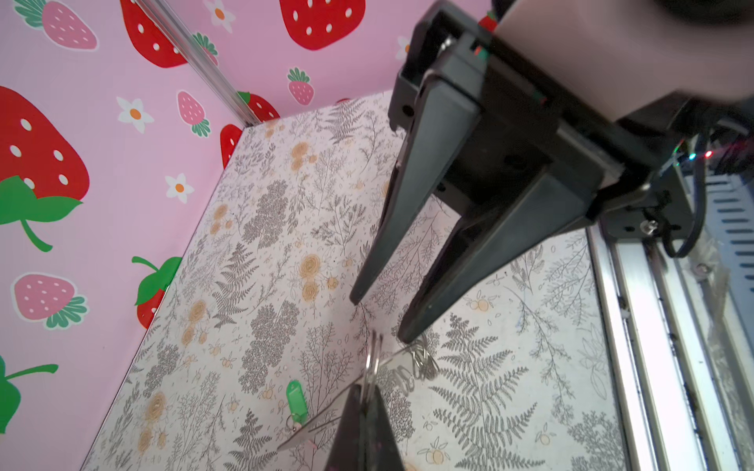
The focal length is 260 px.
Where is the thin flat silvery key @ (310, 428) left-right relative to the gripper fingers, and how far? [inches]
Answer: 2.5 inches left
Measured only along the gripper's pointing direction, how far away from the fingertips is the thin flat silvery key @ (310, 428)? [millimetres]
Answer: approximately 135 millimetres
